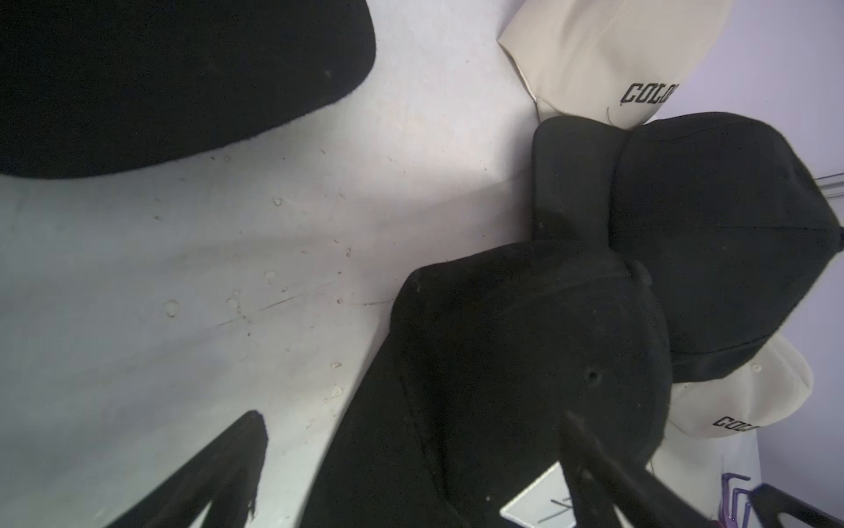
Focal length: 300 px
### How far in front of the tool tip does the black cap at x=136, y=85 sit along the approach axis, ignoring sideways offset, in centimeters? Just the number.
4

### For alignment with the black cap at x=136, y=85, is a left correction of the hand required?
yes

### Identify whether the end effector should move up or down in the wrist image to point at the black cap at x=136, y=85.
up

